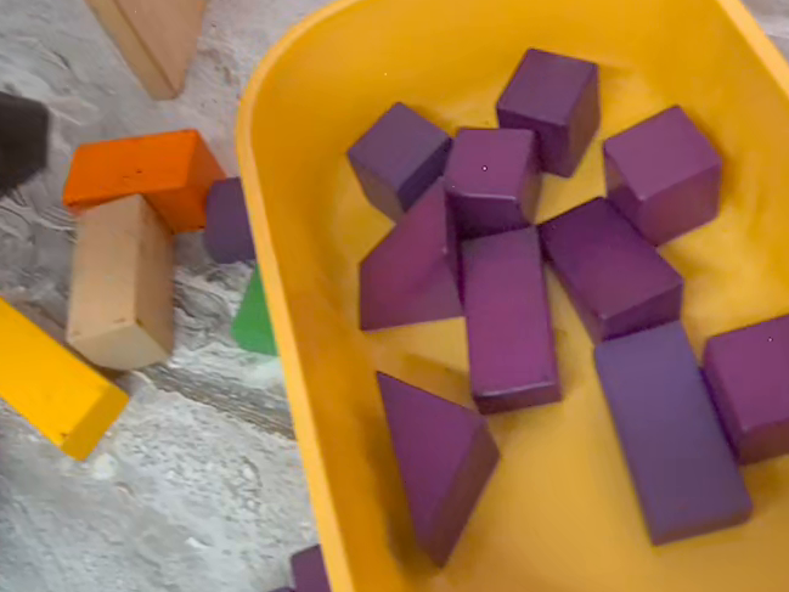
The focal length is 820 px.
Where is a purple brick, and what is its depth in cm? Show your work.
Position in the image: (663, 409)
Endpoints: (641, 332), (704, 532)
Apparent size = sqrt((704 - 641)^2 + (532 - 332)^2) = 210 px
Actual size ≈ 6.2 cm
Depth = focal length * actual size / apparent size = 820 * 6.2 / 210 = 24.2 cm
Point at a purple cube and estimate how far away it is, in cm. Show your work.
Position in the image: (663, 170)
Endpoints: (637, 125), (690, 229)
Apparent size = sqrt((690 - 637)^2 + (229 - 125)^2) = 117 px
Actual size ≈ 3.8 cm
Depth = focal length * actual size / apparent size = 820 * 3.8 / 117 = 26.6 cm
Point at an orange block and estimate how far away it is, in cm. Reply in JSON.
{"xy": [161, 165], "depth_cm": 34.1}
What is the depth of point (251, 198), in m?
0.268
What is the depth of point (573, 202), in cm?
31.1
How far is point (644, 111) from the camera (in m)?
0.317
